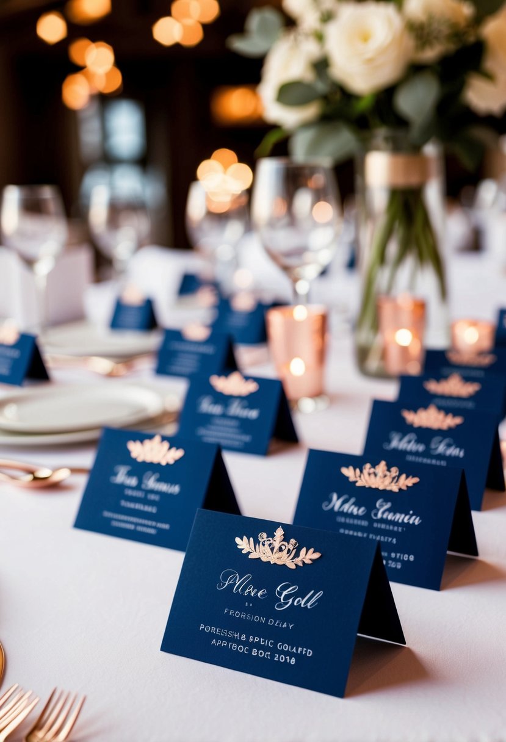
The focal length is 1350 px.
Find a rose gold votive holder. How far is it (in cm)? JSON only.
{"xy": [298, 348], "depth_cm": 120.8}
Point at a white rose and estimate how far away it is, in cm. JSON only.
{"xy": [289, 71], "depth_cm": 130.6}
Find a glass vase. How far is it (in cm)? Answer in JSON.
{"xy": [400, 240], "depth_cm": 130.3}
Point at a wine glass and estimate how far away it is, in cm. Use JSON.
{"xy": [296, 218], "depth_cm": 117.8}
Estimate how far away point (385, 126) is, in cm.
131.8
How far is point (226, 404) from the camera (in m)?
1.113
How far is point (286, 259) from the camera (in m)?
1.198
